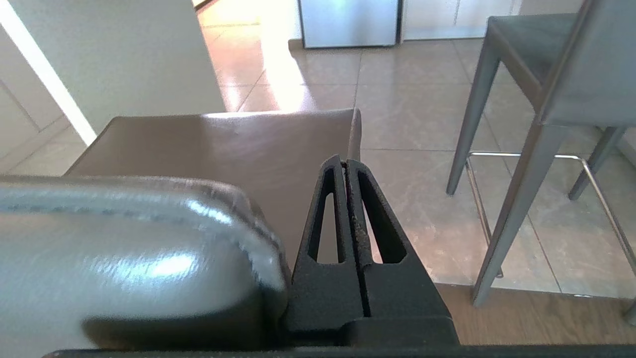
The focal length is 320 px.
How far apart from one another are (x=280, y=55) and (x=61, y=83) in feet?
5.242

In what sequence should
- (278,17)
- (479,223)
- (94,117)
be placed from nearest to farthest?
(94,117)
(479,223)
(278,17)

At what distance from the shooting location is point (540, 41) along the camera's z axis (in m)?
0.630

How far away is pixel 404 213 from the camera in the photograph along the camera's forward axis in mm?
1078

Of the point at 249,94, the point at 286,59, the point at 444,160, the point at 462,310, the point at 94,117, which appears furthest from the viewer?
the point at 286,59

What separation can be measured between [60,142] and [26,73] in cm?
39.3

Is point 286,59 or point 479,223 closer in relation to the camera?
point 479,223

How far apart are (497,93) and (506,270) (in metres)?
1.083

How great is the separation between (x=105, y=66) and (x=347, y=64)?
1.458 metres

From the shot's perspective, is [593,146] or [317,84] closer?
[593,146]

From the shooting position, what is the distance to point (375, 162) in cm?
127.5

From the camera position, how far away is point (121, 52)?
2.394ft

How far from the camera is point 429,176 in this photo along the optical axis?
1202 millimetres

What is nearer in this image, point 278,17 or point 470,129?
point 470,129

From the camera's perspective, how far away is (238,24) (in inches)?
100.76

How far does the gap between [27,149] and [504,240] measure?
186.1cm

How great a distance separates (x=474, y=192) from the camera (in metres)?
1.121

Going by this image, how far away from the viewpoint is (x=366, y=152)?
1.343 meters

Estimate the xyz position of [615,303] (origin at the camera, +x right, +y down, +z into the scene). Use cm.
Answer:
(77.3, 32.1, 83.3)

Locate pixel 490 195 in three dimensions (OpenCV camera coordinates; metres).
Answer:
(0.597, 0.053, 1.122)

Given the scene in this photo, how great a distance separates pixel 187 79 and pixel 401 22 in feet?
5.428

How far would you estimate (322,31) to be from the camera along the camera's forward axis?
2206mm

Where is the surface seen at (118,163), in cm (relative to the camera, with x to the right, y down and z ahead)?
(-26.0, -2.1, 40.6)
